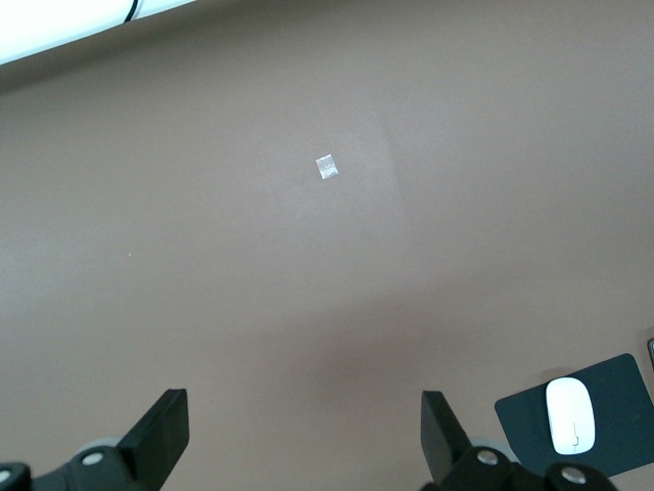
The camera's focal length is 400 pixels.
[INFO] range the point at (78,267) to the point at (115,183) (inches): 5.7
[INFO] depth of the point at (199,325) (inches): 23.6
[INFO] the point at (233,374) observed depth (inches): 23.6
[INFO] estimated depth of the point at (628,104) (inches): 21.1
